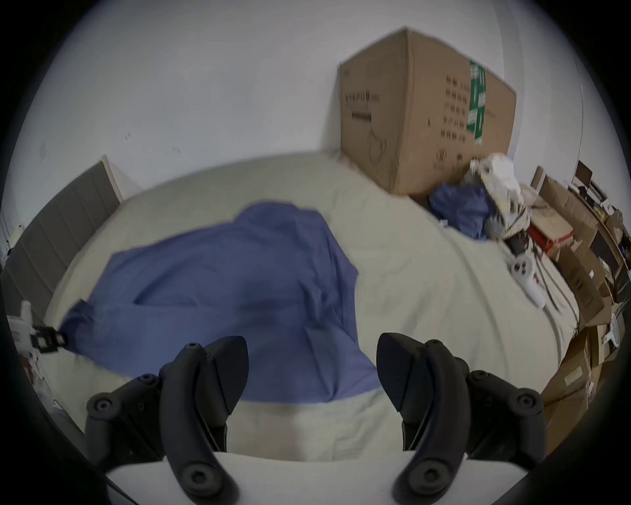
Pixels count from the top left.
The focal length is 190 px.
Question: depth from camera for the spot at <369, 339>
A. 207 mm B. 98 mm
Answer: A. 207 mm

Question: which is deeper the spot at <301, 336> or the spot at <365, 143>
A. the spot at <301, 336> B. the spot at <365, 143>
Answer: B. the spot at <365, 143>

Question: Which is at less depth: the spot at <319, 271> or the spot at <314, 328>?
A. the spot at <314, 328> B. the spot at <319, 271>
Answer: A. the spot at <314, 328>

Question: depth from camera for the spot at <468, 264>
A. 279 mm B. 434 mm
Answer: A. 279 mm

